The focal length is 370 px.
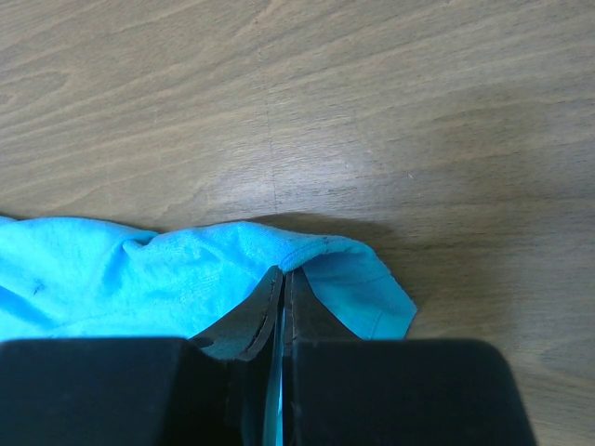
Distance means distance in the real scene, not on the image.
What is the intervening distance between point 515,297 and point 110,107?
23.4cm

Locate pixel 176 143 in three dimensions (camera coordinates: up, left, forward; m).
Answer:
(0.045, 0.068, 0.201)

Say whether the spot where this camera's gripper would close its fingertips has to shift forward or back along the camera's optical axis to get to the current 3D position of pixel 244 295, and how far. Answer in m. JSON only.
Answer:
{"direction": "forward", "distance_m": 0.039}

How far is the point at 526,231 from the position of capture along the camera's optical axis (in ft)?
0.442

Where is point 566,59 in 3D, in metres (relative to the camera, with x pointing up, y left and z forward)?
(0.055, -0.089, 0.121)

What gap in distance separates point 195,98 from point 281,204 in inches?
2.87

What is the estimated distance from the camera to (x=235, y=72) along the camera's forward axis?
17.7 centimetres

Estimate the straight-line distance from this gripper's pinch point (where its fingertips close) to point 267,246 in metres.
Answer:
0.025

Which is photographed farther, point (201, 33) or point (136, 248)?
point (136, 248)

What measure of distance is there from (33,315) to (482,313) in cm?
31.6

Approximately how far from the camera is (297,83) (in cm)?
16.4

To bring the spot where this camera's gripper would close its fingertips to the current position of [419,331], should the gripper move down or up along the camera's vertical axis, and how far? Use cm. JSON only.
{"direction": "down", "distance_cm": 2.7}

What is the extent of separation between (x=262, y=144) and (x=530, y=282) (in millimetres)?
127

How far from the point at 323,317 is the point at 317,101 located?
0.105 metres

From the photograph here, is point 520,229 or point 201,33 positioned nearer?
point 520,229

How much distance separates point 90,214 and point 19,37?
129 millimetres

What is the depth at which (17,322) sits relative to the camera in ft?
0.952

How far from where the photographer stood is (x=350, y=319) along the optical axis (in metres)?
0.164

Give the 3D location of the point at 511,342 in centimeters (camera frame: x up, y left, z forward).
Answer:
(-4.6, -8.4, 14.3)

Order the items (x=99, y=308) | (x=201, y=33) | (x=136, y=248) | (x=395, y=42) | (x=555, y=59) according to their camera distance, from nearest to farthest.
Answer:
(x=555, y=59) < (x=395, y=42) < (x=201, y=33) < (x=136, y=248) < (x=99, y=308)

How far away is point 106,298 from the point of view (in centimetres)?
23.8

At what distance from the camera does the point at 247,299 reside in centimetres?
10.4

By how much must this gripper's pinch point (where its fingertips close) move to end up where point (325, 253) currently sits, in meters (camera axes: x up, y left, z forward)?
(0.008, -0.016, 0.005)

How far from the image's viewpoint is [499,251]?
14.0cm

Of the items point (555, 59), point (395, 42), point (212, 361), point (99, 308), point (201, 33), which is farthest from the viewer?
point (99, 308)

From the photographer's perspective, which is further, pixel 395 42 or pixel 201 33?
pixel 201 33

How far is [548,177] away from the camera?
129mm
